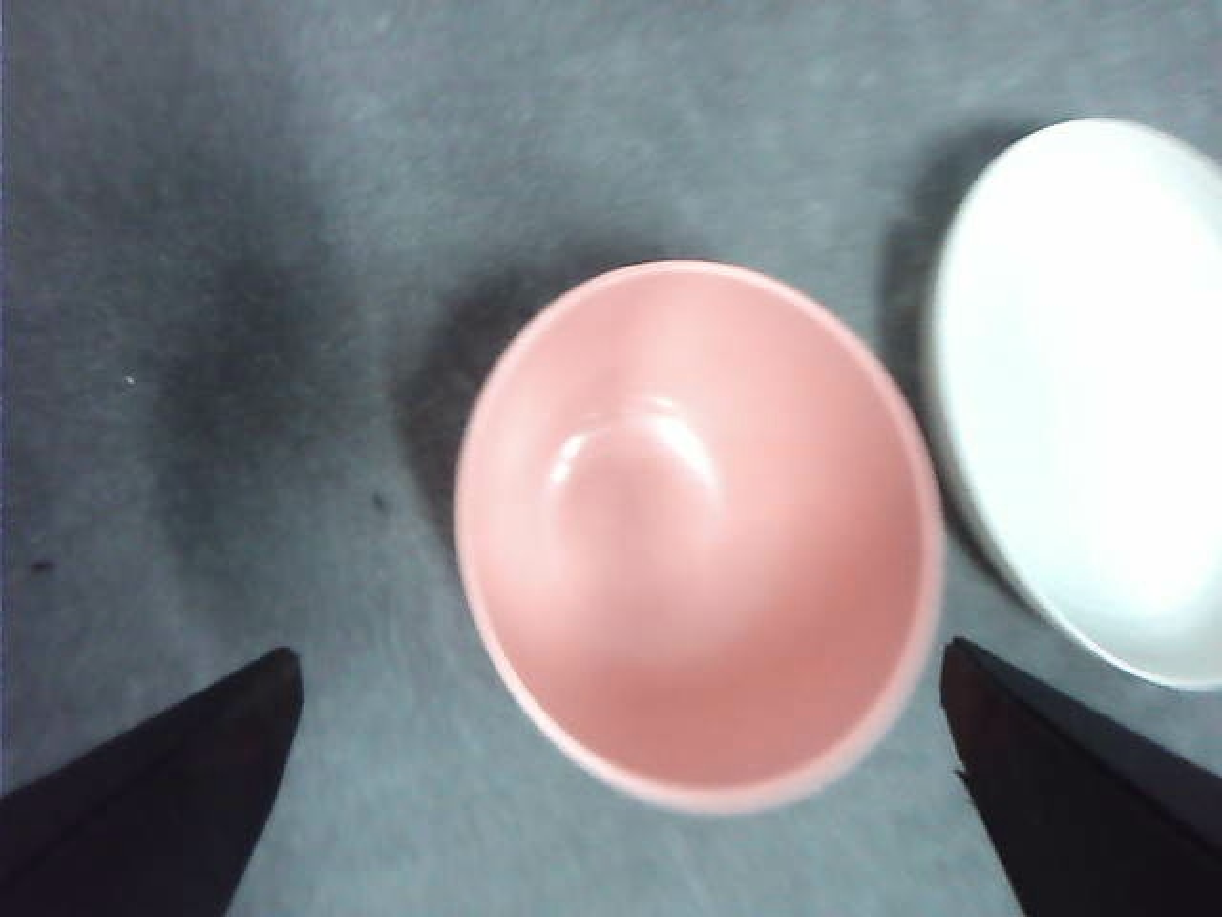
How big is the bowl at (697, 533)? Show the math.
Actual size ~ 12.1 cm
Opposite edges: (628, 269), (771, 804)
Size in the image = sqrt((771 - 628)**2 + (804 - 269)**2) = 554 px
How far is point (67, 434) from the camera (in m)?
0.20
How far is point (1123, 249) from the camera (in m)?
0.33
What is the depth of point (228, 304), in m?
0.22
